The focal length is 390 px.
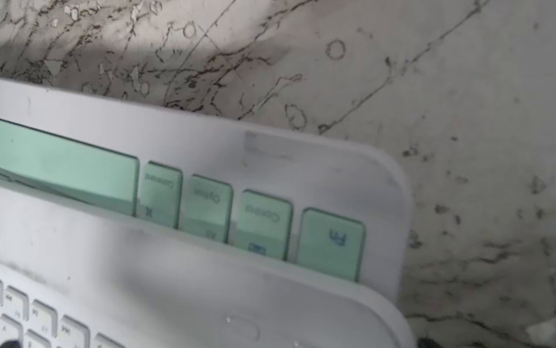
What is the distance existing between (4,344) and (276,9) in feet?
0.379

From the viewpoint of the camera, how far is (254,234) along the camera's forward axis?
113mm

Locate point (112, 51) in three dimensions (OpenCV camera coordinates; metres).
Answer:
(-0.071, -0.049, 0.155)

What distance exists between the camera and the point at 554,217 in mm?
104

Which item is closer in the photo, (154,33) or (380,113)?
(380,113)

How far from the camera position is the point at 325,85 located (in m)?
0.121

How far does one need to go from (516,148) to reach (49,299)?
0.495 ft

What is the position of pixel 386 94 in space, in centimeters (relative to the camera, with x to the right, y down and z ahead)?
(3.0, -2.1, 11.5)

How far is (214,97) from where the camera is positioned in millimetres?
137

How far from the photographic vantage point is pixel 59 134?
4.92 inches

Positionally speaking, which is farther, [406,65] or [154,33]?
[154,33]

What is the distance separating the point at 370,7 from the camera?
11.4 cm

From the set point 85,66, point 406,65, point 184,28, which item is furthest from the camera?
point 85,66

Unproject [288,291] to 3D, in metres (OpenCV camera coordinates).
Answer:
(0.002, 0.028, 0.105)

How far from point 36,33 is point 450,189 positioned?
0.624 feet

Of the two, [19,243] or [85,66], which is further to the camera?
[85,66]

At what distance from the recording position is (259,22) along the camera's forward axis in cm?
12.7

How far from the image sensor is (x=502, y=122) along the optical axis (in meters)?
0.105

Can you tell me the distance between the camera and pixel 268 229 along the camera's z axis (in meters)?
0.111

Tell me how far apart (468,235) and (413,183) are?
0.70 inches

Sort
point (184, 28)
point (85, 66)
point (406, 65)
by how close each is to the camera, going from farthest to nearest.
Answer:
1. point (85, 66)
2. point (184, 28)
3. point (406, 65)

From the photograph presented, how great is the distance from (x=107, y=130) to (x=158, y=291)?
0.168 feet
